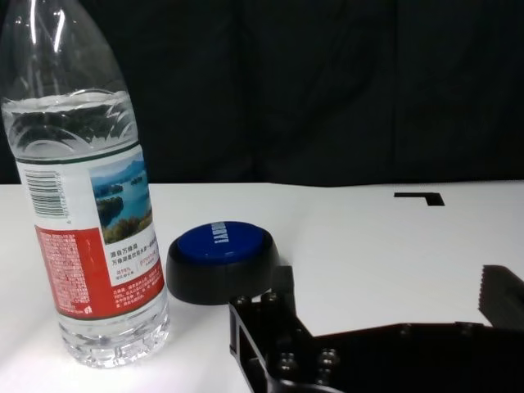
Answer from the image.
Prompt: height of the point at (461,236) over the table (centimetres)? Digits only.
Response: 0.0

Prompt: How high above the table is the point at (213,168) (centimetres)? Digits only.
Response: 1.7

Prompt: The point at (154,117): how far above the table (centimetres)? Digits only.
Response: 8.7

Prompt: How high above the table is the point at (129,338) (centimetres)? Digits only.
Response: 1.8

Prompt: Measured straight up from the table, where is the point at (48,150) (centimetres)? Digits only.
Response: 13.0

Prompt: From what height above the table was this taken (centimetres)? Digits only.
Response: 17.6

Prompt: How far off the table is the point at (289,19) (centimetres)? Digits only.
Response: 18.6

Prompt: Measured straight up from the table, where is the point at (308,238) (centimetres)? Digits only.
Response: 0.0

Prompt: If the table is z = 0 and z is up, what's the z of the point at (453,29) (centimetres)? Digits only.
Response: 16.4

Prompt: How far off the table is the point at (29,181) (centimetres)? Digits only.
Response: 11.5

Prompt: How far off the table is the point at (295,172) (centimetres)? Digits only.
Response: 1.6

